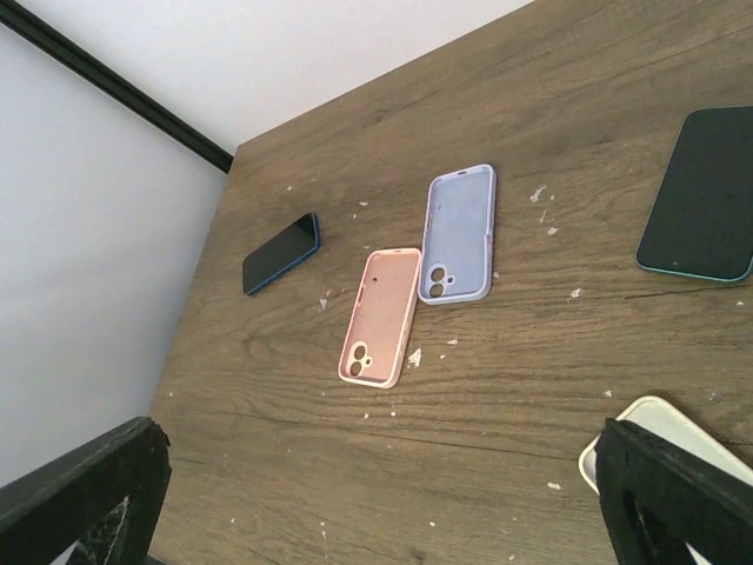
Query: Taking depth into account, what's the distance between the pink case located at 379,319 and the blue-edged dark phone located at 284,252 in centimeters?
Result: 22.1 cm
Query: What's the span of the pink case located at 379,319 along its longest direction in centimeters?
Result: 15.4 cm
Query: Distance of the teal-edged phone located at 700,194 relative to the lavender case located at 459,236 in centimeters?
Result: 20.7 cm
